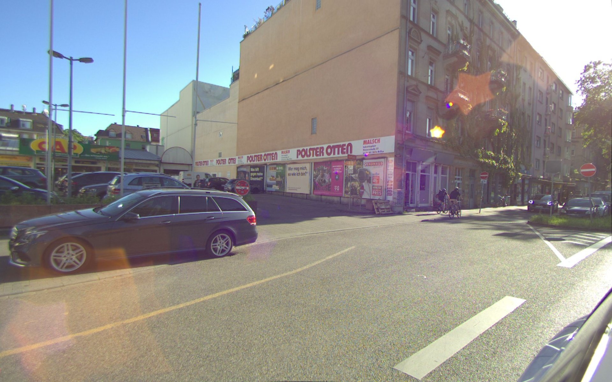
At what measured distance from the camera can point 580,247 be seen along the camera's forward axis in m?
8.73

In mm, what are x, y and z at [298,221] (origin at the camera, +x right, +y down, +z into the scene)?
(-161, 1374, 13300)

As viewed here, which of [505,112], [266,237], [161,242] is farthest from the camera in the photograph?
[505,112]

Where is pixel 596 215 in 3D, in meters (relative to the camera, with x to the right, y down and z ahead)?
(16.21, 1.48, 17.42)

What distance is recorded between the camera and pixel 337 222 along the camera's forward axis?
13729 millimetres

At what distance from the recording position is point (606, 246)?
9002 mm

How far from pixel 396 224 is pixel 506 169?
2413cm

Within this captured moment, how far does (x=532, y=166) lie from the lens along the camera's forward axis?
1497 inches

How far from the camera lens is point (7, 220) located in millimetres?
8214

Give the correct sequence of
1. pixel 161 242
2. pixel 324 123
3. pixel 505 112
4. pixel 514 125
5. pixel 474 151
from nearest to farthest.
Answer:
pixel 161 242 < pixel 324 123 < pixel 474 151 < pixel 505 112 < pixel 514 125

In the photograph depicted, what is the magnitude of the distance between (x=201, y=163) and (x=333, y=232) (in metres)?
44.5

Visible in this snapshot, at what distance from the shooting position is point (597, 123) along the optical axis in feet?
141

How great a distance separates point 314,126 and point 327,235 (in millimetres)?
17149

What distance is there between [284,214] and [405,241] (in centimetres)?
706

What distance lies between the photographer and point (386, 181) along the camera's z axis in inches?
781

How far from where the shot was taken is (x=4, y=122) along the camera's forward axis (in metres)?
75.0

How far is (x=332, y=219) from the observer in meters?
14.4

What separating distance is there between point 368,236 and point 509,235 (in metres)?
5.14

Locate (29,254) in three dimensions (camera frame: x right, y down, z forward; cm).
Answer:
(-466, 110, 540)

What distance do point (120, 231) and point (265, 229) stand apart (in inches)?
215

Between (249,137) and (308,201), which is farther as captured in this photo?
(249,137)

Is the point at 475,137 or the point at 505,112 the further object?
the point at 505,112

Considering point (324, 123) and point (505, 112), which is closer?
point (324, 123)
